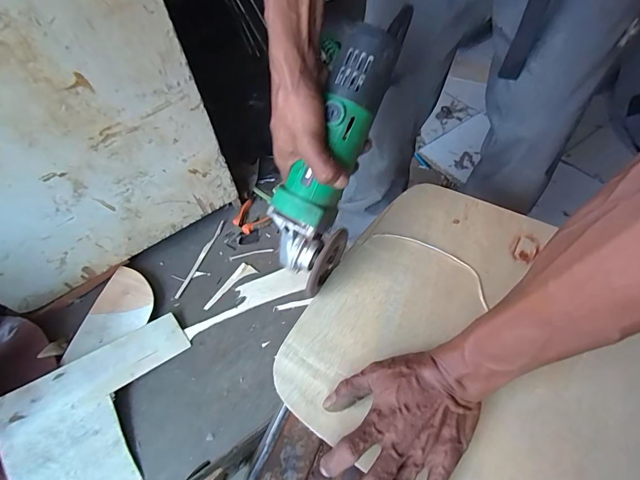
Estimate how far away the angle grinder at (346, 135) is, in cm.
38.9
